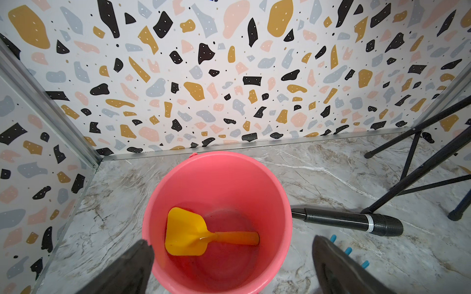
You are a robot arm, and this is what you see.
Q: How far is it from the fingertips to the pink bucket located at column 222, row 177?
A: 248 mm
